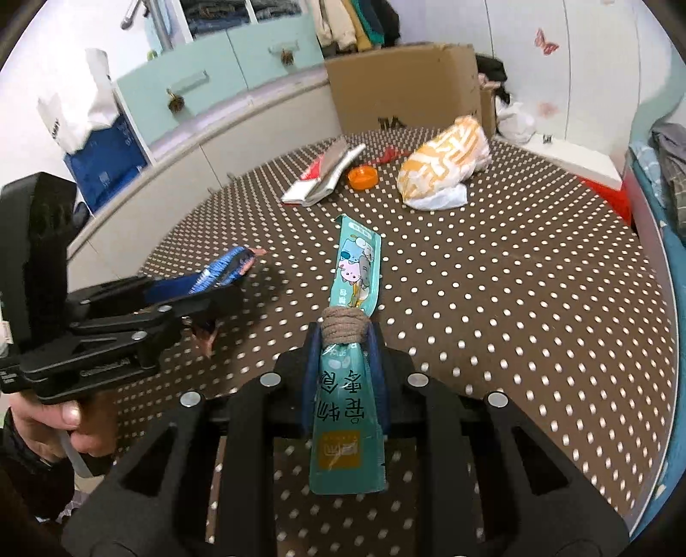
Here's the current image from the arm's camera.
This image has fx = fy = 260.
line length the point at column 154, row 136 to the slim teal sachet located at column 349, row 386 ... 79 centimeters
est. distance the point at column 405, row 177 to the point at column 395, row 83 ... 63 centimeters
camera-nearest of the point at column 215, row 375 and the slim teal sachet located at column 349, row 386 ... The slim teal sachet located at column 349, row 386
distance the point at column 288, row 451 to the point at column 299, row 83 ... 103 centimeters
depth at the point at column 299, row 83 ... 80 centimeters
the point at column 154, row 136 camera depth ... 53 centimeters
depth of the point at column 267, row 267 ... 22 centimeters
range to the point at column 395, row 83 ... 64 centimeters
